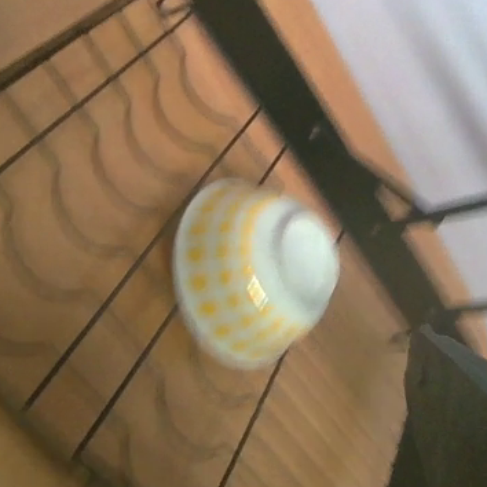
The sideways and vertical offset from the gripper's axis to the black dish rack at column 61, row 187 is 7.6 centimetres to the left and 7.4 centimetres down.
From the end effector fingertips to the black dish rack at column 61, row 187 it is 23.6 centimetres.
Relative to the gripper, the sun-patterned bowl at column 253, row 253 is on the right.
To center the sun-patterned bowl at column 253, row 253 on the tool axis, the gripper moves 3.5 centimetres to the right and 10.3 centimetres down.
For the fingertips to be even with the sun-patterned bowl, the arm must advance 18.7 centimetres.
